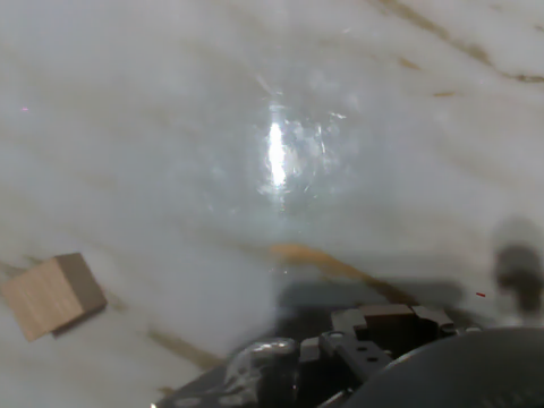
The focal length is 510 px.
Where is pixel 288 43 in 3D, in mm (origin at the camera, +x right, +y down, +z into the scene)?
(9, -84, 271)

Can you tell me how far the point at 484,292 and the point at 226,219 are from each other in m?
0.14

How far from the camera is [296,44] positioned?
0.27m

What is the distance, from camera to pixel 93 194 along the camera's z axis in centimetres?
27.1

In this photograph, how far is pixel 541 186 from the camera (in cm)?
26.4

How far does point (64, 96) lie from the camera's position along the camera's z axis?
0.27m

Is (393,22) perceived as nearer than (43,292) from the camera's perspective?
No

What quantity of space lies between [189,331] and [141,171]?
0.284 feet

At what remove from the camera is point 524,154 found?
0.26 metres

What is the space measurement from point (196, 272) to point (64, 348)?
0.08 meters

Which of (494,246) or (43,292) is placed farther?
(494,246)

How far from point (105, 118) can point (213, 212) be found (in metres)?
0.07

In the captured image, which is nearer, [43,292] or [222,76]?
[43,292]

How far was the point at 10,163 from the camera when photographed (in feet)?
0.90

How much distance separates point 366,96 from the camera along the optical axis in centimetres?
26.8

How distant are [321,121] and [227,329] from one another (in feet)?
0.39

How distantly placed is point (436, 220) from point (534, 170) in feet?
0.19

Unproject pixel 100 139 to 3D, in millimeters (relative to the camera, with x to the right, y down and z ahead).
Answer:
(-89, -33, 272)

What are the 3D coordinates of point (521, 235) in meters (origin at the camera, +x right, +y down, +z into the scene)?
(0.131, 0.016, 0.263)

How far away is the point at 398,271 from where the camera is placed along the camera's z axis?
0.869ft

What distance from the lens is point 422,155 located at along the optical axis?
0.27 meters
